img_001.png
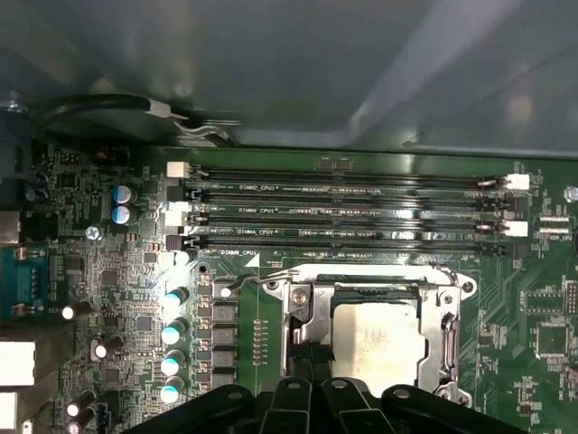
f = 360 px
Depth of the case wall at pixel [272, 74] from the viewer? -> ~0.10 m
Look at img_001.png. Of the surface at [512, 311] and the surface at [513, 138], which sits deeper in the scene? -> the surface at [512, 311]
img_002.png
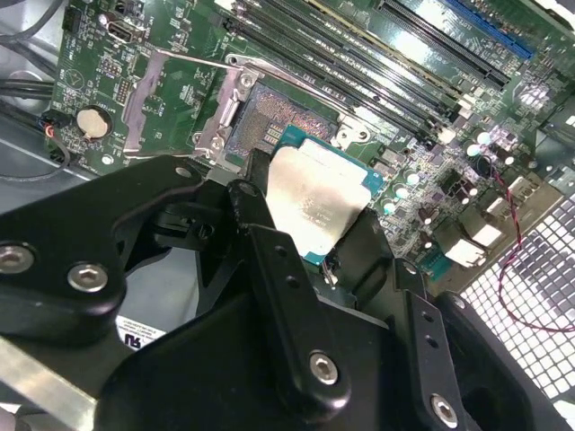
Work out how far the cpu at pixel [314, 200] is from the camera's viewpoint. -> ~0.14 m
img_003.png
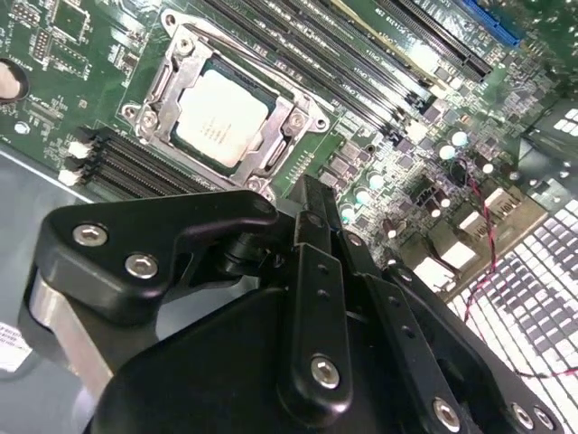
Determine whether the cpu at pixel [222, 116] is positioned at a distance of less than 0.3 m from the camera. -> yes
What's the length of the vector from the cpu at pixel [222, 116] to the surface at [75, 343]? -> ~0.15 m
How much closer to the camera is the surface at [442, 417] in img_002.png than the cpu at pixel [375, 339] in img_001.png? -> 0.10 m
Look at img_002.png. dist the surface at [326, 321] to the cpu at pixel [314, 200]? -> ~0.08 m
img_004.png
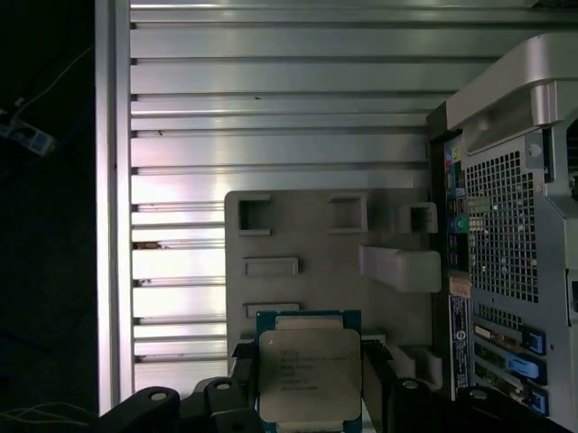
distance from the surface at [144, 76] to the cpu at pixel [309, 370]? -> ~0.36 m
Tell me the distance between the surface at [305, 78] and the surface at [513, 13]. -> ~0.25 m
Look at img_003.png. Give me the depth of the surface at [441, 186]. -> ~0.22 m
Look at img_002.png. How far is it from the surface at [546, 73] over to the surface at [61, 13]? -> ~0.30 m
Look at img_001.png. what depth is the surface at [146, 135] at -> ~0.16 m
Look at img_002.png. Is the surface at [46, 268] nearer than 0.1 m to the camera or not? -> yes
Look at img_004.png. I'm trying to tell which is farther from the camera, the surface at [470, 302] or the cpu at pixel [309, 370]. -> the surface at [470, 302]
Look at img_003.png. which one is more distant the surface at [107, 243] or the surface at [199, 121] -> the surface at [199, 121]
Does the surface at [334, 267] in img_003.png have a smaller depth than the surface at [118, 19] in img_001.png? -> no
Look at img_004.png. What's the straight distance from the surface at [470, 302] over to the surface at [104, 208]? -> ~0.38 m
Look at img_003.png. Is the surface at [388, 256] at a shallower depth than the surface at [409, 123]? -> no
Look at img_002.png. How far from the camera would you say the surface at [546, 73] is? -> ~0.21 m
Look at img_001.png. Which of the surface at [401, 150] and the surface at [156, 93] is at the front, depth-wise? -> the surface at [156, 93]
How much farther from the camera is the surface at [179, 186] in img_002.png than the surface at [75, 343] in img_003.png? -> 0.03 m
